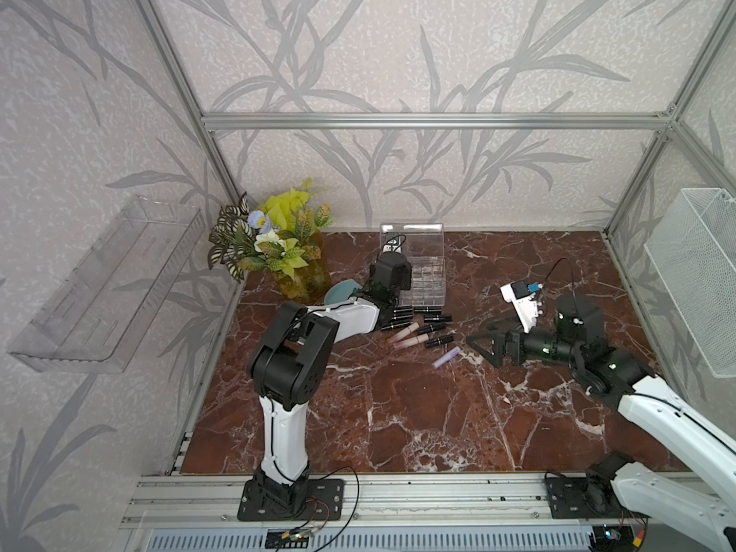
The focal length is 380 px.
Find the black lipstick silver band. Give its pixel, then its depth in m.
(433, 343), 0.967 m
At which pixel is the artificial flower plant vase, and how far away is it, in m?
(281, 235), 0.908 m
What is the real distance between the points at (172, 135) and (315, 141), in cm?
33.0
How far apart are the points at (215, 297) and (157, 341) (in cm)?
23.6
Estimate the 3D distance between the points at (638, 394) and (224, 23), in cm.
103.6
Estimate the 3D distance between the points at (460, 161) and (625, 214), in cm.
56.2
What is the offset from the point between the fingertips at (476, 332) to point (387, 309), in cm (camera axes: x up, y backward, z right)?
4.0, -3.0, -17.6
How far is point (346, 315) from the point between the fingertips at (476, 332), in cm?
26.1
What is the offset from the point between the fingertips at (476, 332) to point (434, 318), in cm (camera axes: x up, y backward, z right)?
-1.5, -27.2, -7.0
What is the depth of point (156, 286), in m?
0.645
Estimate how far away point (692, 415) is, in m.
0.487
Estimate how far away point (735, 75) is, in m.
0.803
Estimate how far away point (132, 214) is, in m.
0.764
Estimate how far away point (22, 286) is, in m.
0.550
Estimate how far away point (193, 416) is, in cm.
88.1
